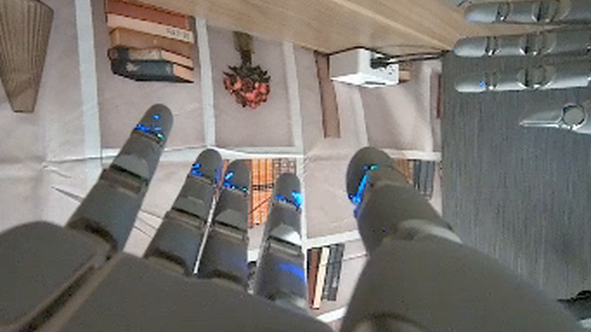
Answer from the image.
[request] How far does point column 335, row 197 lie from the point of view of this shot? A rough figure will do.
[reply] Around 76 centimetres
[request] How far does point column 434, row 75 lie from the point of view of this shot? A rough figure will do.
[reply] Around 104 centimetres
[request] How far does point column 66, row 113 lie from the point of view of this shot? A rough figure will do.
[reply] Around 43 centimetres
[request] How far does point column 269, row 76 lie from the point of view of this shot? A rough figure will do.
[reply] Around 66 centimetres
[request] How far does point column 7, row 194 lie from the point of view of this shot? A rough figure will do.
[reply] Around 39 centimetres
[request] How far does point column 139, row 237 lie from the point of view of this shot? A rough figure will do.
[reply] Around 49 centimetres
